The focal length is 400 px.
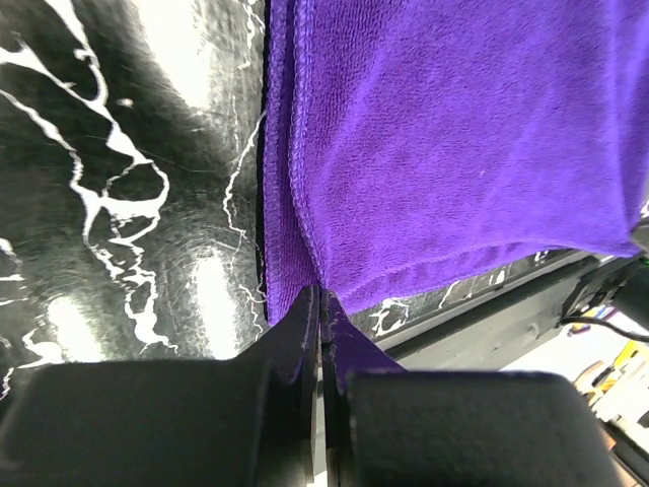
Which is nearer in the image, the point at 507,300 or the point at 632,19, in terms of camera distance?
the point at 632,19

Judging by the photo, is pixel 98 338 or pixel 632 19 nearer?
pixel 98 338

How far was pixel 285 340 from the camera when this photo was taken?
91 mm

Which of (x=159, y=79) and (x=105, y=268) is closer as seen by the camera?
(x=159, y=79)

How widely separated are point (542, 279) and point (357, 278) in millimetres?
263

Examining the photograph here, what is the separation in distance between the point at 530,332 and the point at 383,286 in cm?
28.3

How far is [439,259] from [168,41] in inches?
6.55

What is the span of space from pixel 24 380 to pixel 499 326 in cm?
34.4

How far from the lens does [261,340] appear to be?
0.302 feet

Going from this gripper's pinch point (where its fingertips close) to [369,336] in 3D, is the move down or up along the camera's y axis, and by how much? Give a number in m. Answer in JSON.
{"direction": "down", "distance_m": 0.038}

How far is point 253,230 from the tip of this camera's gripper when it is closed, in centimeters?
3.8

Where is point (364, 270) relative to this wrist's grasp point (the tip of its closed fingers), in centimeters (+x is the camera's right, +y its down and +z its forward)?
(2.0, -0.8, 3.7)

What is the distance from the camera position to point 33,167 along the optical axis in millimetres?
105

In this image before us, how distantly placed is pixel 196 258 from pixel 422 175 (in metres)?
0.104

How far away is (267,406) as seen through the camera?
38 millimetres

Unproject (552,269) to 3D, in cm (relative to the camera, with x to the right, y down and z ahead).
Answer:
(21.2, 2.1, 36.9)

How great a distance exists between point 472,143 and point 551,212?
9.7cm

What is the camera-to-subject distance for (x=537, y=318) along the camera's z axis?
398 millimetres

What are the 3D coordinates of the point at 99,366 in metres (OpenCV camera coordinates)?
(-0.020, 0.010, 0.034)

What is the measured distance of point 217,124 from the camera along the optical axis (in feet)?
0.406

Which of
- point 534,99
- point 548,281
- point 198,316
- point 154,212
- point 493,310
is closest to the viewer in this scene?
point 154,212

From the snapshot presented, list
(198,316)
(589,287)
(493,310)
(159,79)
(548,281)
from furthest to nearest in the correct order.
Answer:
(589,287) → (548,281) → (493,310) → (198,316) → (159,79)

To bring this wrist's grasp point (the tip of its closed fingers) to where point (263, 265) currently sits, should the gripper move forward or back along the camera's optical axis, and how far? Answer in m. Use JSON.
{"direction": "forward", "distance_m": 0.020}

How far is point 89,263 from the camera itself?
0.129 meters

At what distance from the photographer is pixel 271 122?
131 mm

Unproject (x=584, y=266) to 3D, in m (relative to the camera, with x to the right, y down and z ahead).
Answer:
(0.256, 0.019, 0.388)

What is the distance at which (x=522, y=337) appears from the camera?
409mm
